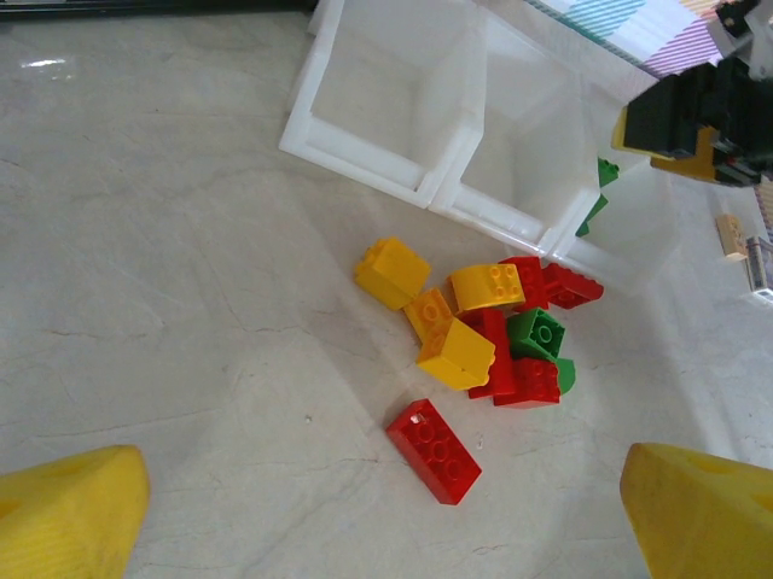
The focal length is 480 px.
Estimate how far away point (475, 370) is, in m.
0.32
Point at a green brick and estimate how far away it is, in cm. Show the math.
Pixel: (535, 334)
Opposite edges: (508, 331), (562, 336)
Span in the image = √((562 − 508)² + (336 − 331)²) = 54 px
Actual span ≈ 4.4 cm
Depth = focal length × actual span / span in the image = 480 × 4.4 / 54 = 39.1 cm
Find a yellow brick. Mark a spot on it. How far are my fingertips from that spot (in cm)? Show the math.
Where the fingertips would meet: pixel (383, 470), depth ≈ 9.3 cm
Yellow brick: pixel (393, 274), depth ≈ 32.7 cm
Ahead = object depth − fingertip depth = 32.7 − 9.3 = 23.4 cm
Right of the fingertips ≈ 0.9 cm
Down from the fingertips ≈ -4.7 cm
Distance = √(ahead² + right² + down²) = √(23.4² + 0.9² + (-4.7)²) = 23.9 cm
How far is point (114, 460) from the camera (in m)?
0.08
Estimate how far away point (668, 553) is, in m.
0.08
